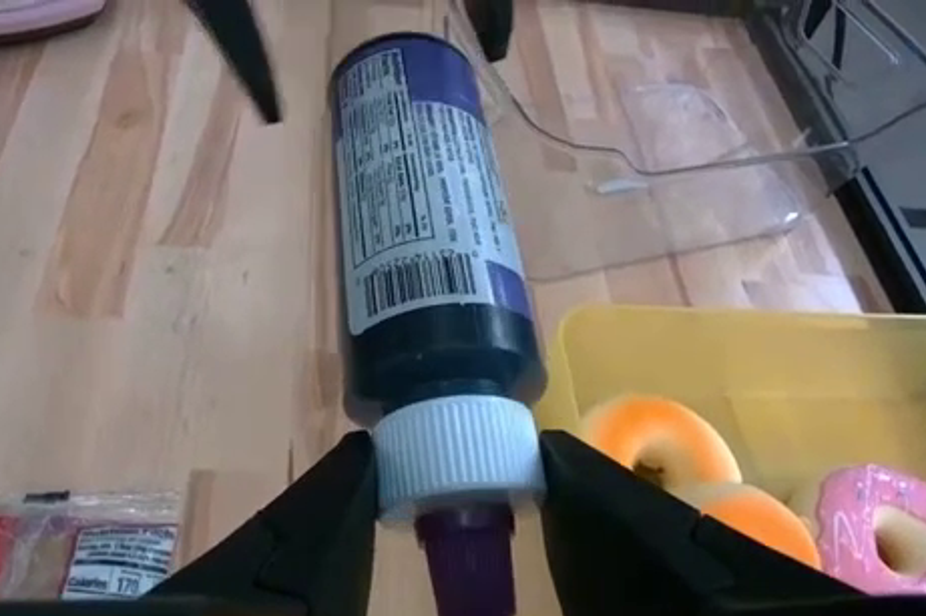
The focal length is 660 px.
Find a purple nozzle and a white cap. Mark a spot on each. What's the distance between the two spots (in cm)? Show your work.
Purple nozzle: pixel (463, 532), depth: about 9.3 cm
White cap: pixel (458, 452), depth: about 9.1 cm
Difference across the image: about 1.2 cm
Depth difference = 9.3 - 9.1 = 0.2 cm
Straight-line distance = sqrt(difference across the image^2 + depth difference^2) = sqrt(1.2^2 + 0.2^2) = 1.2 cm
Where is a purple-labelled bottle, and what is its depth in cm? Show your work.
Pixel: (444, 374)
Edge pixels: (346, 370), (539, 359)
Apparent span = sqrt((539 - 346)^2 + (370 - 359)^2) = 193 px
Real span: about 3.0 cm
Distance = focal length * real span / apparent span = 660 * 3.0 / 193 = 10.3 cm
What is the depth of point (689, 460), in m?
0.292
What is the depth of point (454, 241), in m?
0.101
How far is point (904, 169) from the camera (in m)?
1.850
